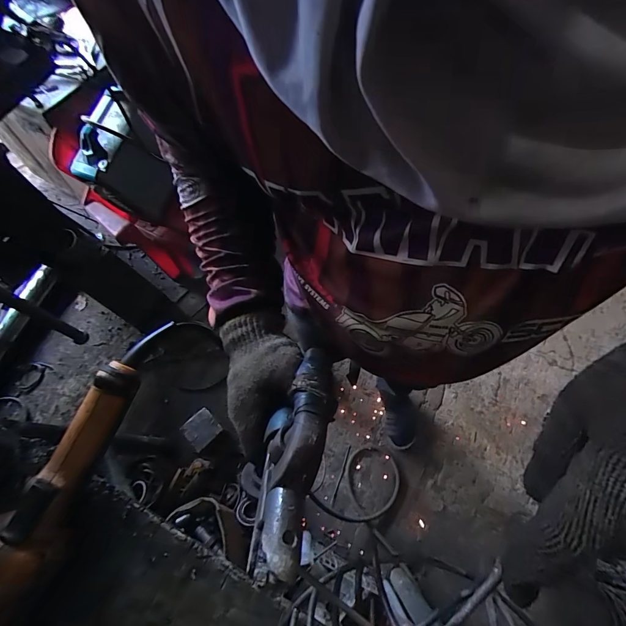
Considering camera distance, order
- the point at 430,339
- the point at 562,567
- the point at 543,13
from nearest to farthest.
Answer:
1. the point at 543,13
2. the point at 430,339
3. the point at 562,567

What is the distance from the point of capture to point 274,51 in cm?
14.8

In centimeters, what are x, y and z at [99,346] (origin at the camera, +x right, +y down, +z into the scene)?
(-75.2, 12.0, 123.9)

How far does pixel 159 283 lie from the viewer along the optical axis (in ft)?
4.536

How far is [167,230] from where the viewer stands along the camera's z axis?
3.830ft

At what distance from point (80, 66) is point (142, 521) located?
132.7 cm

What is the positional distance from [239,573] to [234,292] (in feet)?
0.798

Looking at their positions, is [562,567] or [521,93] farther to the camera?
[562,567]

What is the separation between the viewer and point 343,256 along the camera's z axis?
0.292 metres

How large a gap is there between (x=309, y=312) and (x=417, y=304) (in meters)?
0.221

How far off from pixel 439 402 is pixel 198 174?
112.8cm

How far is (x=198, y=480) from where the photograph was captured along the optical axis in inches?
40.78

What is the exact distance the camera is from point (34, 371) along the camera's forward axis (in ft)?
3.923

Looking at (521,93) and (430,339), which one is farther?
(430,339)

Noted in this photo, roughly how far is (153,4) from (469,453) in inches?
51.07

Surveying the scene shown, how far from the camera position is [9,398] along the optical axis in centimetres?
113.0

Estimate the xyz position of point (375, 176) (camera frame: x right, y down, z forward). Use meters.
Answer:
(0.032, -0.070, 0.182)

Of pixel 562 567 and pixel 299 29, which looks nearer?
pixel 299 29

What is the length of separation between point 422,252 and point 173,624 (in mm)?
345

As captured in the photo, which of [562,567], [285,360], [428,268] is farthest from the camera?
[562,567]

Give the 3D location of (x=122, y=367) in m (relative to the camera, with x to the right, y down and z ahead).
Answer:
(-0.151, 0.043, 0.278)

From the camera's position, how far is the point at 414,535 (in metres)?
1.052

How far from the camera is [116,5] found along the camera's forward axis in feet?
0.639
